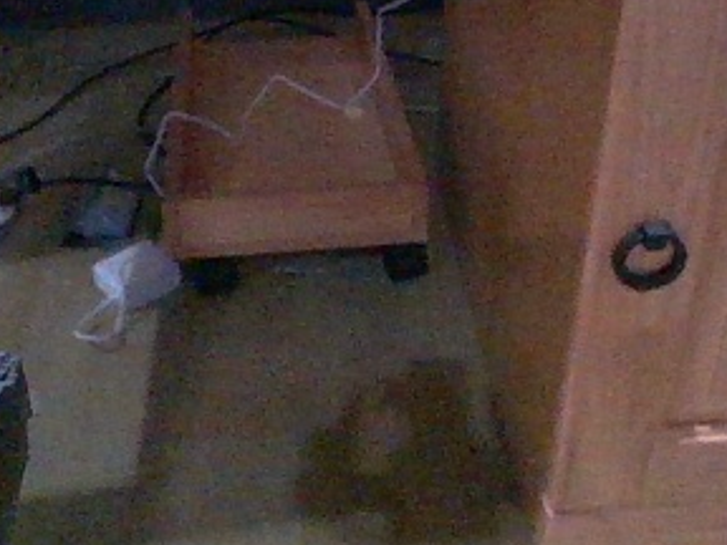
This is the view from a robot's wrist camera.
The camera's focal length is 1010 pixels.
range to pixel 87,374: 899 mm
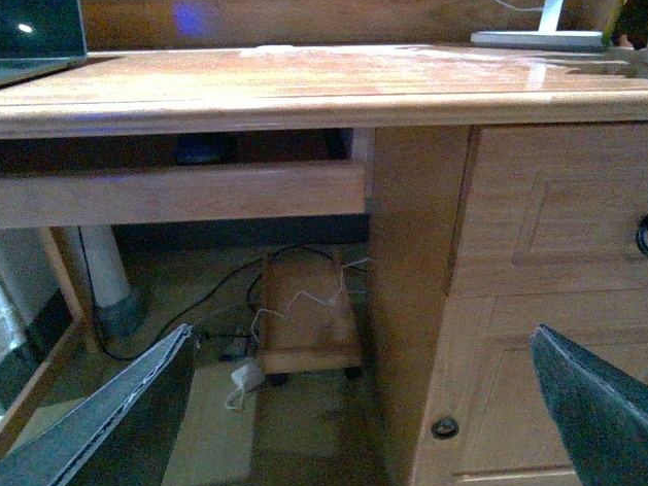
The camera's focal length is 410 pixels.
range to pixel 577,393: 84 mm
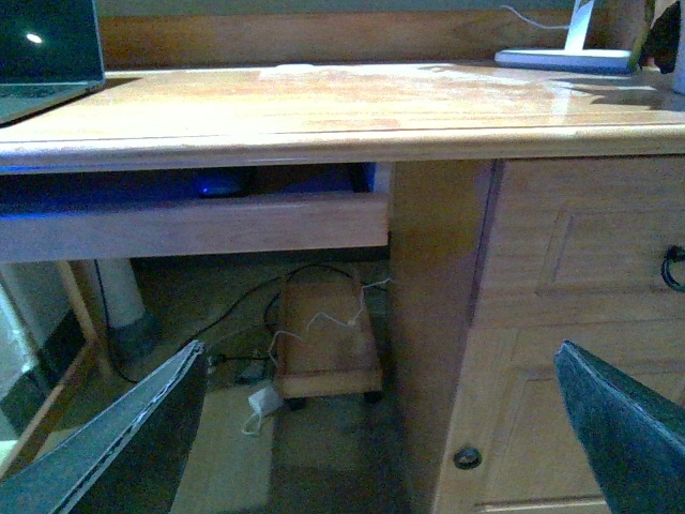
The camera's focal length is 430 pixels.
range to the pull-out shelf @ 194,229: 368 mm
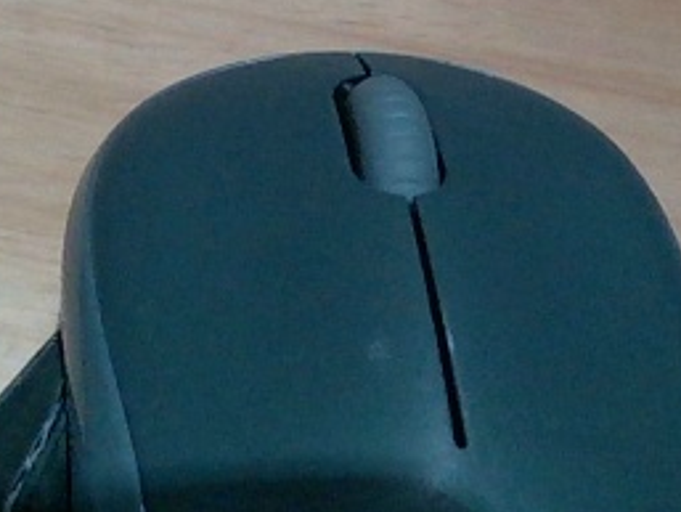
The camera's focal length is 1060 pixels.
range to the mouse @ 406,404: 79 mm
